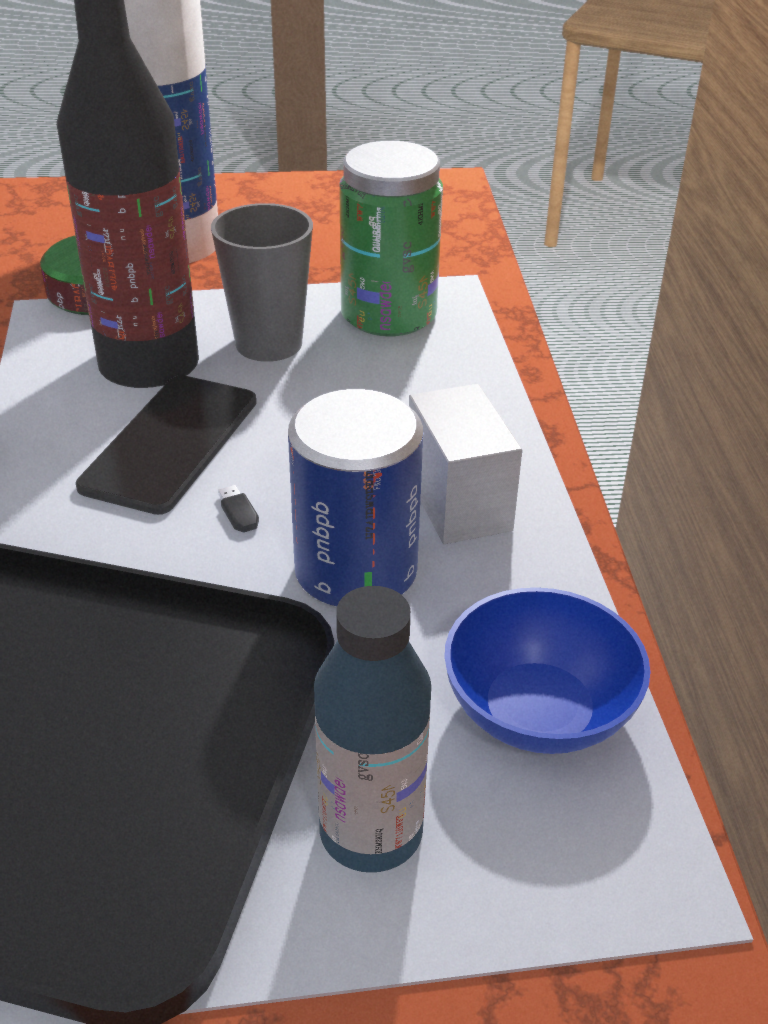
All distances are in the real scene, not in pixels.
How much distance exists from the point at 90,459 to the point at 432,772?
342mm

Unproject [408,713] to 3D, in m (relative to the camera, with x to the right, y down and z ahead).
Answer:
(0.010, 0.083, 0.475)

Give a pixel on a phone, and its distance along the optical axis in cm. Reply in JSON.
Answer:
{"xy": [167, 445], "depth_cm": 77.8}

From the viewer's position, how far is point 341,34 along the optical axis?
141.47 inches

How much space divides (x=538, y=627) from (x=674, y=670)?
0.713 metres

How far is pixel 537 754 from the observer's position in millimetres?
591

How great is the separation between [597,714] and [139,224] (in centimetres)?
43.7

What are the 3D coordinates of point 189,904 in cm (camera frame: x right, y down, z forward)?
(-8.8, 17.8, 52.0)

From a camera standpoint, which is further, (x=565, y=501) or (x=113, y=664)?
(x=565, y=501)

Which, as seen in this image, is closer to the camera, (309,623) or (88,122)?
(309,623)

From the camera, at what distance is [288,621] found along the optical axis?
659 mm

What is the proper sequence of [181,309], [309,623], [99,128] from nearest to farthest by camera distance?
[309,623], [99,128], [181,309]

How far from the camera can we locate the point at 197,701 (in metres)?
0.612

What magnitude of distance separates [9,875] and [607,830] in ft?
0.927

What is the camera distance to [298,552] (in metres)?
0.664

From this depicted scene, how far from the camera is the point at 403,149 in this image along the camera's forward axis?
2.826ft

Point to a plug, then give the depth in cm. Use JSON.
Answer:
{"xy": [238, 509], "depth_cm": 72.7}

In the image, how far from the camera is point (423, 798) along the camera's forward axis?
0.529 m

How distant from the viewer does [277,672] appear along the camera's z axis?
2.062ft
